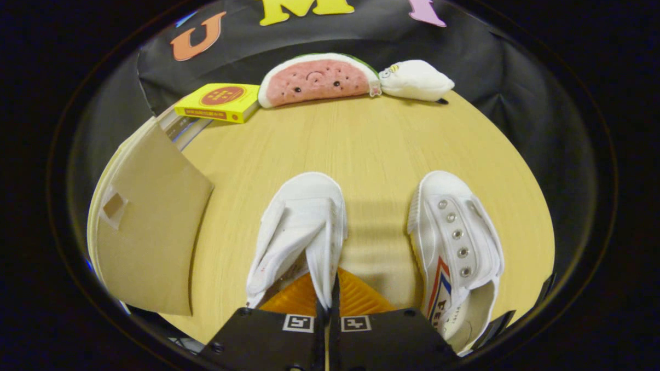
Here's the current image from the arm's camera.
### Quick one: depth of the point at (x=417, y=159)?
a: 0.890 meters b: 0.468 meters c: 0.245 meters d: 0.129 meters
c

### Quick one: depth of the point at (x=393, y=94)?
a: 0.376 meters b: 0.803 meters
a

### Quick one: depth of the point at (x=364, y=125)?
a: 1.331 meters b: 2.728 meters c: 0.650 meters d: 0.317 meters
d

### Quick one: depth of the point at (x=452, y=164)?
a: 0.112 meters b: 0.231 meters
b

